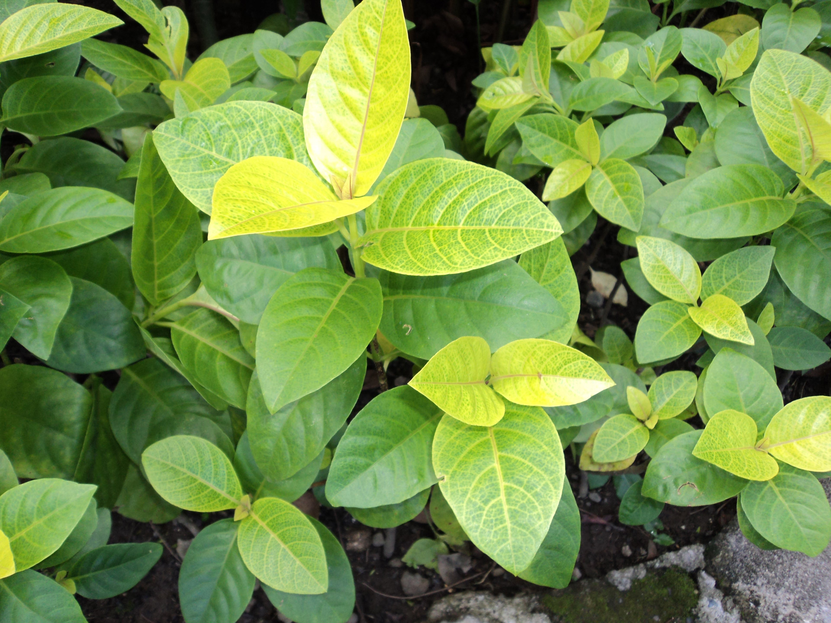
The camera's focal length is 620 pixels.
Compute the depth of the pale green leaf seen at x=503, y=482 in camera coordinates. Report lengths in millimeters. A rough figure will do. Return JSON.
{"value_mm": 386}
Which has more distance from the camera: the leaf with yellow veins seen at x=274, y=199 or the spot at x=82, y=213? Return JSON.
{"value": "spot at x=82, y=213"}
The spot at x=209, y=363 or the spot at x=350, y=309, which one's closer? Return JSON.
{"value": "spot at x=350, y=309"}
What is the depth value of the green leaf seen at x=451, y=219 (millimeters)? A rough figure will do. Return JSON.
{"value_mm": 357}
